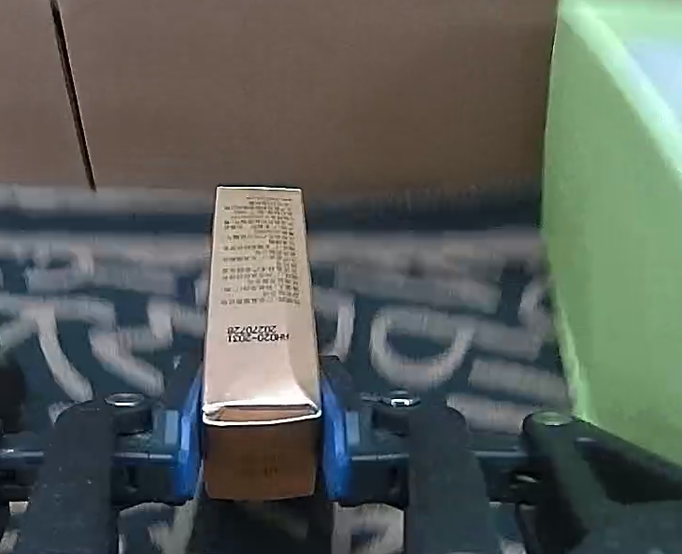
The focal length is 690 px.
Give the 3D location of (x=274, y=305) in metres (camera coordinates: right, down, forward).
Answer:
(-0.013, 0.006, 0.137)

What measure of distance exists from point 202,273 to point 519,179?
0.460 feet

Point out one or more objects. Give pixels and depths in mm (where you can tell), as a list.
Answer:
- long gold box (258, 278): 144 mm
- green carton (638, 242)

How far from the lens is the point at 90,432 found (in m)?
0.09

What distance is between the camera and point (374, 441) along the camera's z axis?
0.319 ft

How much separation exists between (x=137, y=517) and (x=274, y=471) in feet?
0.21

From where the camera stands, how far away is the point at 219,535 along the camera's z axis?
158 mm

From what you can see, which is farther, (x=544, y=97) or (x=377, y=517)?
(x=544, y=97)

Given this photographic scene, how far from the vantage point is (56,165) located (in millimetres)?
301

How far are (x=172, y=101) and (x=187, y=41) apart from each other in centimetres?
2.8

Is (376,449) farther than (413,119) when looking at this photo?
No

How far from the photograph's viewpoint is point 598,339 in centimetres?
18.5

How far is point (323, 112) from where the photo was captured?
28.1cm

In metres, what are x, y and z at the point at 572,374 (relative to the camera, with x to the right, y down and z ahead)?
(0.070, 0.030, 0.202)

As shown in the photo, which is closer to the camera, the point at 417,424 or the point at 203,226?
the point at 417,424

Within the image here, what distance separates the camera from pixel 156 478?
0.09 meters

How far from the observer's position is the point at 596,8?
0.21 meters

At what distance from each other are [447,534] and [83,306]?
0.19 metres
